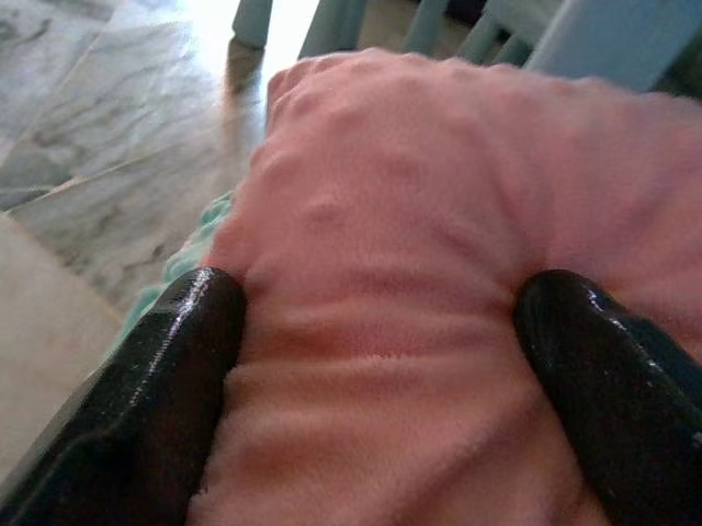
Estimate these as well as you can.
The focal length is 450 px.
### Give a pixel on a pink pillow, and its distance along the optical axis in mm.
(x=439, y=208), 96mm

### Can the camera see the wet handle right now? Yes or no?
No.

